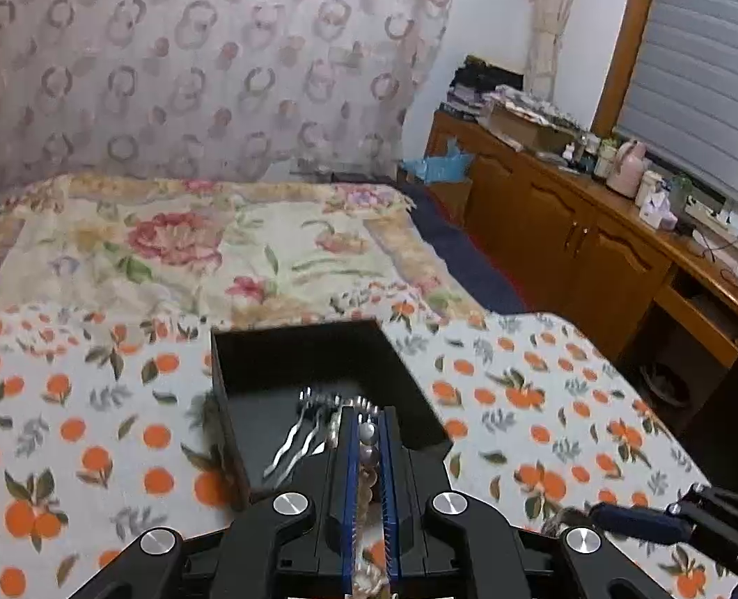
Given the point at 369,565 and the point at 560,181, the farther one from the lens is the point at 560,181.
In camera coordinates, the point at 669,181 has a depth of 1.40 m.
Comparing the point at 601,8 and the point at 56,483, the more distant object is the point at 601,8.
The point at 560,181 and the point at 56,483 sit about 1.73 m from each other.
